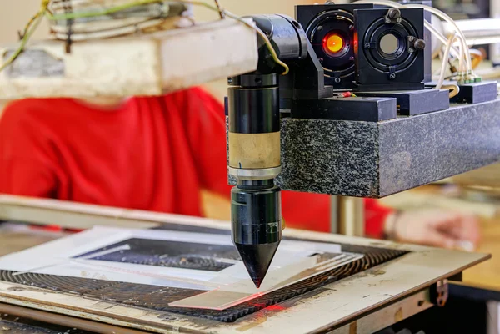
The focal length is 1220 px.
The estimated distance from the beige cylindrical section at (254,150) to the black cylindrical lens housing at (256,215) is 0.08 meters.
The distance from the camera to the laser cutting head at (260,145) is 1.39 meters.
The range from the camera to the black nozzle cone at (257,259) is 1.45 meters.
